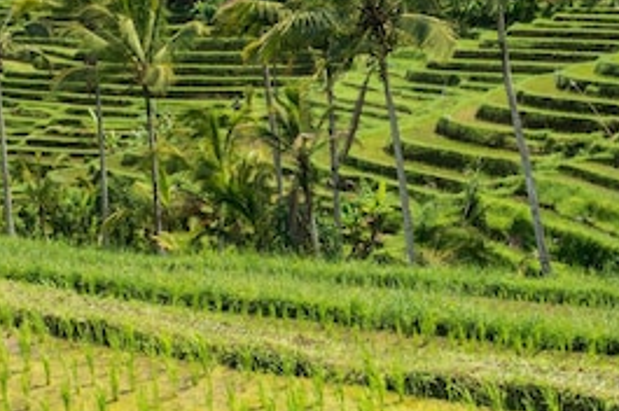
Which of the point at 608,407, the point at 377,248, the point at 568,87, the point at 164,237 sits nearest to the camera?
the point at 608,407

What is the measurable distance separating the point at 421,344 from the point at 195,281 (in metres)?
3.80

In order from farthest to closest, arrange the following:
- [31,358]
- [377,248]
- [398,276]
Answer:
[377,248], [398,276], [31,358]

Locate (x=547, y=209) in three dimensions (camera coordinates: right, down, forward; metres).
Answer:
(5.86, 0.08, 26.23)

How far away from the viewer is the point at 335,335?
12241 millimetres

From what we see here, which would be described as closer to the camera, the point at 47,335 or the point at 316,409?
the point at 316,409

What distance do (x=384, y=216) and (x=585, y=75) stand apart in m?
11.1

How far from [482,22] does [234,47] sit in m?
13.3

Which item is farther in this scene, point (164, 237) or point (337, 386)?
point (164, 237)

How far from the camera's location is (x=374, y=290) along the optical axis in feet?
47.3

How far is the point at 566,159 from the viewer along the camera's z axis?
97.9ft

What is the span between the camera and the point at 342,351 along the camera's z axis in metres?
10.7

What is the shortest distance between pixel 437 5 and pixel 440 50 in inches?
66.6

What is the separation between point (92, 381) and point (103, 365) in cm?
63

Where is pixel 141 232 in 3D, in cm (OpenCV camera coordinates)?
(-463, 72, 2968)

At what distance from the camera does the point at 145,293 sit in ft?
46.6

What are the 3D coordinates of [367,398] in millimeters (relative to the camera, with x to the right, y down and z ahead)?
(486, 1586, 8994)

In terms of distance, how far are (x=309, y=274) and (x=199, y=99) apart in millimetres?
34954

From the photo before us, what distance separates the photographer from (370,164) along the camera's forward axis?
111ft

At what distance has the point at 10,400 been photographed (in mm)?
9906

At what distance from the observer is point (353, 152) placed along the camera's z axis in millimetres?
35486

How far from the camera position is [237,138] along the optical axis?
24201mm

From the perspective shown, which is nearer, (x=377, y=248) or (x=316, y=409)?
(x=316, y=409)
